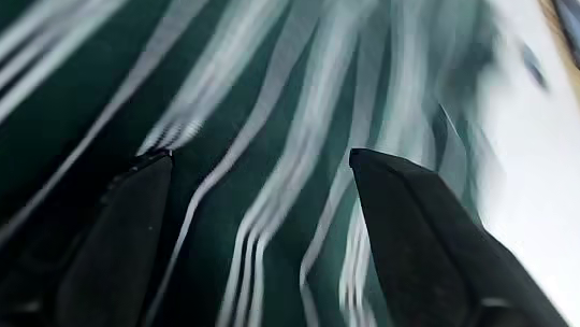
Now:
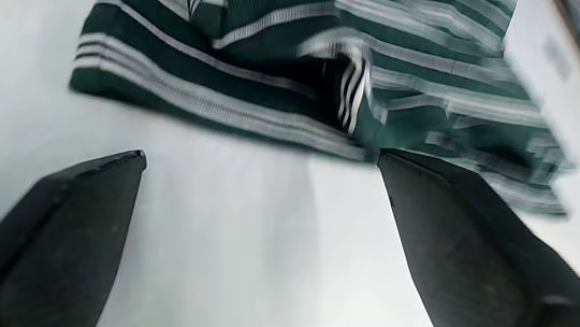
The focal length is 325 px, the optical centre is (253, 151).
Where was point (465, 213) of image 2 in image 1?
on the gripper
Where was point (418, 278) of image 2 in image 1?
on the gripper
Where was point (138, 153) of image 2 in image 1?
on the gripper
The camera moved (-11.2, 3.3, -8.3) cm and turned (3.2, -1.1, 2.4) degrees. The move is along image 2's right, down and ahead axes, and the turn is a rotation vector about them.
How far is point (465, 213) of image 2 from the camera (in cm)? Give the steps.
Match in image 1: it moves with the camera, so can't triangulate
Depth by eye ~ 6.2 cm
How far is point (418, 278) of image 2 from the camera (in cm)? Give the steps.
Match in image 1: it moves with the camera, so can't triangulate
Depth by eye ~ 7.8 cm
